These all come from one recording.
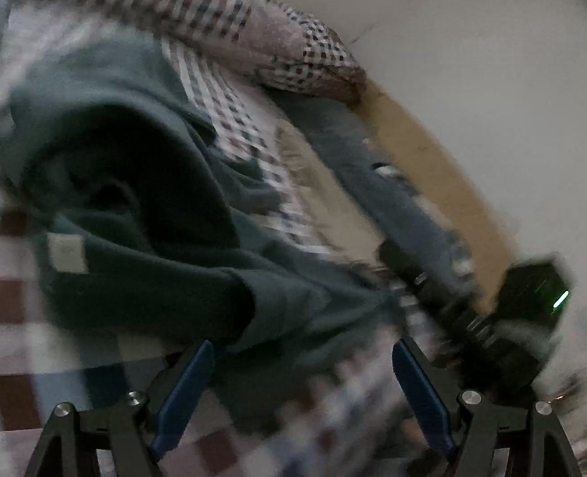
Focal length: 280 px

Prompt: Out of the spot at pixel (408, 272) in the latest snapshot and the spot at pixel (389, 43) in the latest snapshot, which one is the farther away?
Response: The spot at pixel (389, 43) in the latest snapshot.

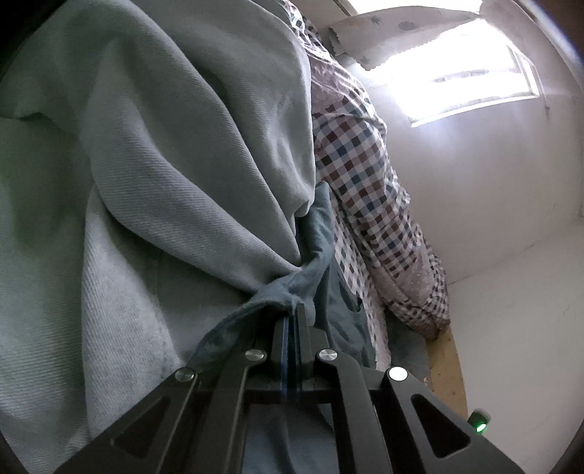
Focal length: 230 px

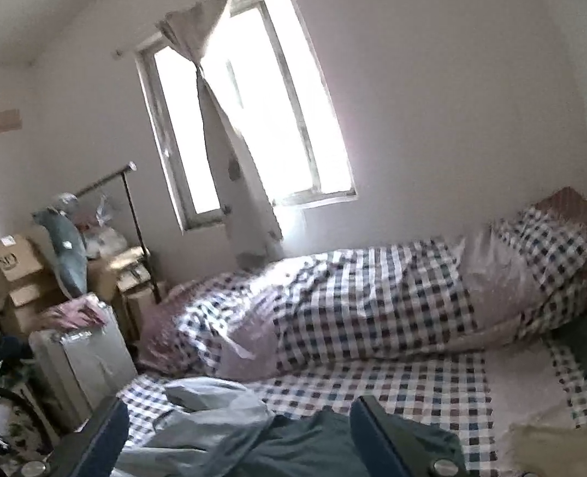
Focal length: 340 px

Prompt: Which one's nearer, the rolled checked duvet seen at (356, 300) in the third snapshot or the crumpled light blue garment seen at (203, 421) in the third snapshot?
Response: The crumpled light blue garment.

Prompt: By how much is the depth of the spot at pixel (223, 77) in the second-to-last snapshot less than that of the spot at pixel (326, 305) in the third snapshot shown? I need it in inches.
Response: 37.9 inches.

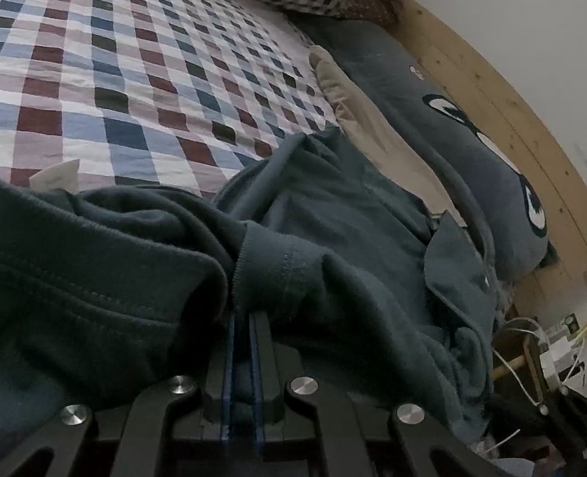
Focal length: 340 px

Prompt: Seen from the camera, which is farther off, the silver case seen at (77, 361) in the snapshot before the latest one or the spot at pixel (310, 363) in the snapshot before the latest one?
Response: The silver case seen at (77, 361) in the snapshot before the latest one.

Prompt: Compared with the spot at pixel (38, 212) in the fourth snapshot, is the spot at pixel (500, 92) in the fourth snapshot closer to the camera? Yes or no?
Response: No.

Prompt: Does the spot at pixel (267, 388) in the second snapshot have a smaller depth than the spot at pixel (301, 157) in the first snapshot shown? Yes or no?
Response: Yes.

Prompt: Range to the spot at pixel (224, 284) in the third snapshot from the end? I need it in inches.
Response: 4.5 inches.

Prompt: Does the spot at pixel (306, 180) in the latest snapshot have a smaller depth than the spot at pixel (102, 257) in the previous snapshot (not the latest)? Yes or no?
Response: Yes.

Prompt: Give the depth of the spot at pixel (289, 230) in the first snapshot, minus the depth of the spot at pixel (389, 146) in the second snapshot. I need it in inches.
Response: -21.3 inches.

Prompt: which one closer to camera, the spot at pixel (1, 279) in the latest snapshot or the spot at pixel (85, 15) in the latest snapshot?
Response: The spot at pixel (1, 279) in the latest snapshot.

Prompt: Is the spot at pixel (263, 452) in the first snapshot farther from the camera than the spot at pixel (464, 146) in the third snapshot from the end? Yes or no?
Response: No.

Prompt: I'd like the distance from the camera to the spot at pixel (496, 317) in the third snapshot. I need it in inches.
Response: 33.5 inches.

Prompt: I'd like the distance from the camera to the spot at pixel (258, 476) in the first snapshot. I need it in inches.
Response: 5.1 inches.

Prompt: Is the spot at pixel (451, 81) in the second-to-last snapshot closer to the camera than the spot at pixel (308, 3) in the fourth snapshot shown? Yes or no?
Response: No.

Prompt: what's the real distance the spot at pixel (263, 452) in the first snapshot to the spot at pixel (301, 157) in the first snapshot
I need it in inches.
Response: 20.2 inches.

